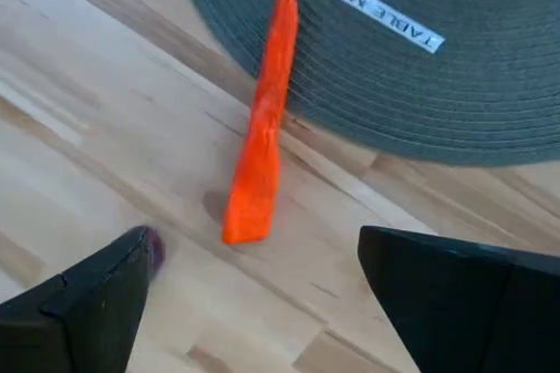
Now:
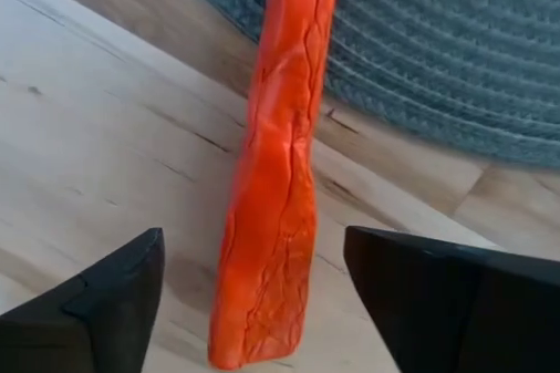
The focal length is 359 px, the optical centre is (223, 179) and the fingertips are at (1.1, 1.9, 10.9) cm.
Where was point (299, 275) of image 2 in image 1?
[268, 194]
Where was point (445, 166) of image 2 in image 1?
[356, 151]
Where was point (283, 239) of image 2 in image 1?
[261, 175]
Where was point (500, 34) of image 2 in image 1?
[381, 85]
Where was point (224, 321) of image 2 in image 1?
[231, 215]
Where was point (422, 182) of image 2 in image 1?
[343, 159]
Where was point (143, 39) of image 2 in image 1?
[204, 77]
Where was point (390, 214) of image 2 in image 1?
[327, 176]
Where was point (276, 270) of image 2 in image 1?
[257, 191]
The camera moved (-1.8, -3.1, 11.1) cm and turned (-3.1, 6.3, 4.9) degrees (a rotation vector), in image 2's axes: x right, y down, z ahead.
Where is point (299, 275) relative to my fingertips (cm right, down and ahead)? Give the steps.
Match in image 1: (268, 194)
Lens distortion: small
Corrected for the turn = (268, 194) rotated by (3.1, -6.3, -4.9) degrees = (229, 172)
Disparity in y = 172 - 275 = -103 px
Pixels from centre = 172 - 179 = -7 px
Depth = (focal length × move down - pixels from centre × move ahead) / disparity = (359 × (-3.1) - (-7) × 11.1) / (-103) = (-1112.9 - (-77.7)) / (-103) = -1035.2 / (-103) = 10.1 cm
Right of the camera = (x - centre x) × depth / focal length = (299 - 223) × 10.1 / 359 = 2.1 cm
Down from the camera = (y - centre y) × depth / focal length = (275 - 179) × 10.1 / 359 = 2.7 cm
Offset = (right, down, depth) - fingertips = (2.1, 2.7, 10.1) - (1.1, 1.9, 10.9) = (1.0, 0.8, -0.8) cm
If I closed now, would that point be between the fingertips? yes
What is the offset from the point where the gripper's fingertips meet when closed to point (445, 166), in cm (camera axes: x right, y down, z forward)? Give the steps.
Match in image 1: (356, 151)
Lens distortion: small
Corrected for the turn = (356, 151) rotated by (3.1, -6.3, -4.9) degrees = (310, 123)
Disparity in x = 310 - 445 = -135 px
Pixels from centre = 310 - 223 = 87 px
Depth = (focal length × move right - pixels from centre × move ahead) / disparity = (359 × (-1.8) - 87 × 11.1) / (-135) = (-646.2 - 965.7) / (-135) = -1611.9 / (-135) = 11.9 cm
Right of the camera = (x - centre x) × depth / focal length = (445 - 223) × 11.9 / 359 = 7.4 cm
Down from the camera = (y - centre y) × depth / focal length = (166 - 179) × 11.9 / 359 = -0.4 cm
Offset = (right, down, depth) - fingertips = (7.4, -0.4, 11.9) - (1.1, 1.9, 10.9) = (6.3, -2.3, 1.0) cm
If I closed now, would that point be between the fingertips? no
